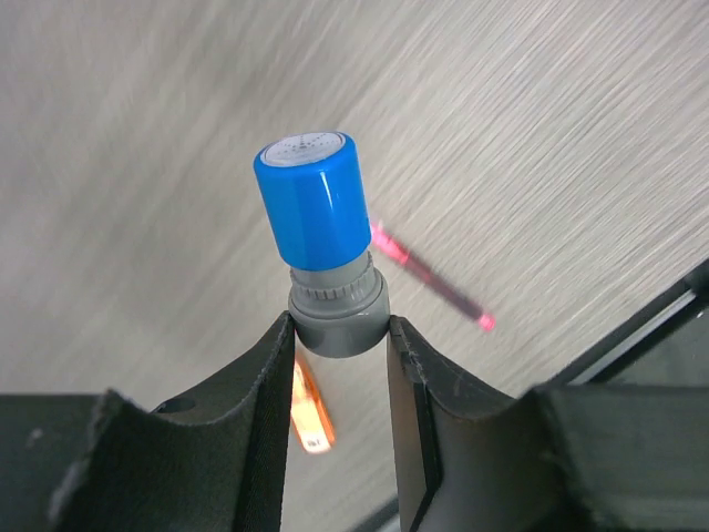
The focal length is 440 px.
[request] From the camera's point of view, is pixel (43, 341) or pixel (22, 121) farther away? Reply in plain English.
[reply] Between pixel (43, 341) and pixel (22, 121), the one that lies farther from the camera is pixel (43, 341).
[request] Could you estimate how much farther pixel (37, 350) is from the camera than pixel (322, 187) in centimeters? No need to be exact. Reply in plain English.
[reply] Along the optical axis, pixel (37, 350) is offset behind pixel (322, 187) by 19 centimetres.
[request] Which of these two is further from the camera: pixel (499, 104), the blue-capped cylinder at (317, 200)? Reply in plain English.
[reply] Ranking pixel (499, 104) and the blue-capped cylinder at (317, 200) by depth, the farther comes out as pixel (499, 104).
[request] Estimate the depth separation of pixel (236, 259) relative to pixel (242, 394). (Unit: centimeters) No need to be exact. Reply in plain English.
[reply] Pixel (236, 259) sits deeper in the scene than pixel (242, 394), by 19 centimetres.
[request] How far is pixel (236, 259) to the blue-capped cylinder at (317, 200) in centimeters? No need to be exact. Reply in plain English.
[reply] The vector from pixel (236, 259) to the blue-capped cylinder at (317, 200) has a length of 17 centimetres.
